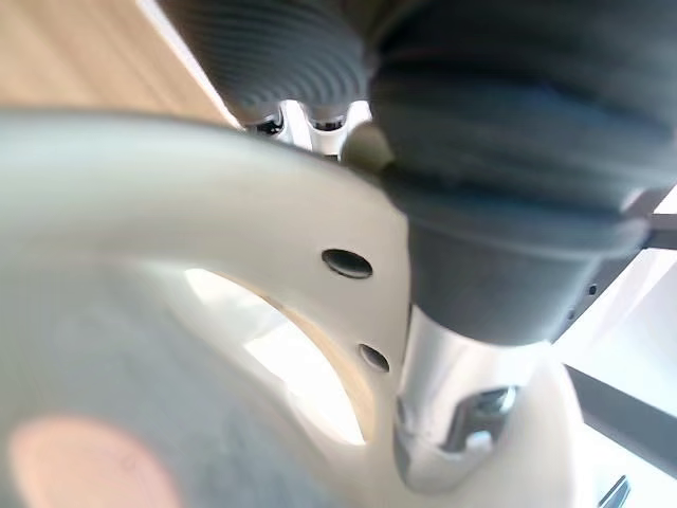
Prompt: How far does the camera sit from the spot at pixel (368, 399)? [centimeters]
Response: 13

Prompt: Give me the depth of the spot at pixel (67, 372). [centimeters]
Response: 9

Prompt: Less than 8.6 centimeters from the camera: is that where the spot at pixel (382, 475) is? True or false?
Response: False.

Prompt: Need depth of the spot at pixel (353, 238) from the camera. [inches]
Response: 3

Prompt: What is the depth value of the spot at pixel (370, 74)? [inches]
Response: 2

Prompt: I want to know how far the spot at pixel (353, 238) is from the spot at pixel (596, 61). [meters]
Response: 0.05

